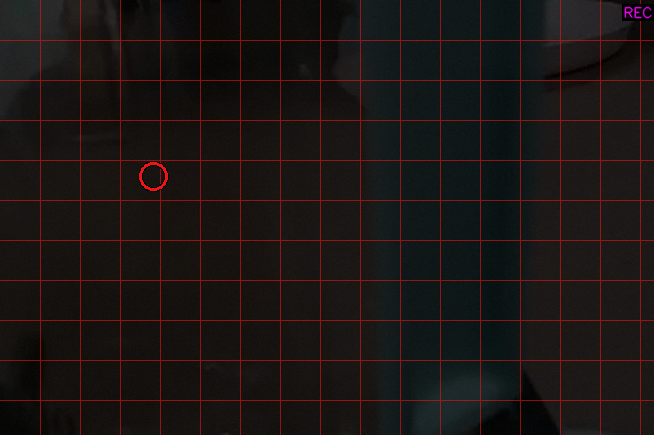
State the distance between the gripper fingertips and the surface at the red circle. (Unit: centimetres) 6.4 cm in a straight line.
